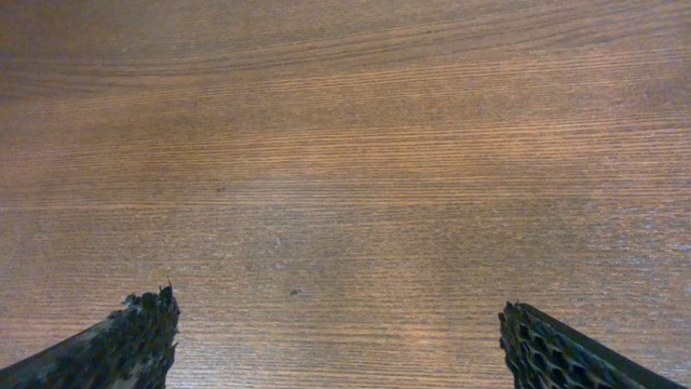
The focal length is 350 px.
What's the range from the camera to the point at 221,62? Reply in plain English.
Somewhere near 26.5cm.
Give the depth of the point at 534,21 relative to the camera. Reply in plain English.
That's 22.5cm.
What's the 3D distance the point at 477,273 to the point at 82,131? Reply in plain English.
They're about 29.5cm apart.
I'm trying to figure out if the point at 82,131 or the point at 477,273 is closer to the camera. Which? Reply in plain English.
The point at 477,273 is nearer the lens.
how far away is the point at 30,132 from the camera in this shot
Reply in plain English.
I'd estimate 27.5cm.
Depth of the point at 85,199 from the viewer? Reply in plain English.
It's 23.7cm away.
